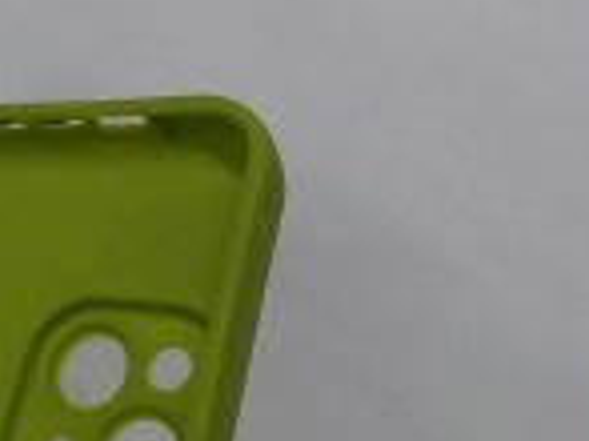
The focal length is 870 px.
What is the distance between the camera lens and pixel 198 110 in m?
0.15

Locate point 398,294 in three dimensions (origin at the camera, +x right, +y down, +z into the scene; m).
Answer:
(0.032, 0.024, 0.289)

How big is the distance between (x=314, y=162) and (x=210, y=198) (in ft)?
0.60

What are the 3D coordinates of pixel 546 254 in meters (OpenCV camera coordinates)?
(0.079, 0.011, 0.299)

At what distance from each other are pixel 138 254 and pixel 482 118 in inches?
8.82

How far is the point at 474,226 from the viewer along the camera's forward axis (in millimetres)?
308

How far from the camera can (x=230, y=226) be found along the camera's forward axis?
0.14 metres

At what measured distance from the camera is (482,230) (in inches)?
12.07

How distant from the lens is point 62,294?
14.7 cm

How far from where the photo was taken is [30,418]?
0.450ft

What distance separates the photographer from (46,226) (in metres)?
0.16

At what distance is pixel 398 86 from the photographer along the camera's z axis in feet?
1.17

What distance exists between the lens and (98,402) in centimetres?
13.6

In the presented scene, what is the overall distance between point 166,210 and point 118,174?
1.4 centimetres

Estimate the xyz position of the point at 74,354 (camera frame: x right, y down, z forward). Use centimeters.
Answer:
(-3.7, 2.2, 14.2)
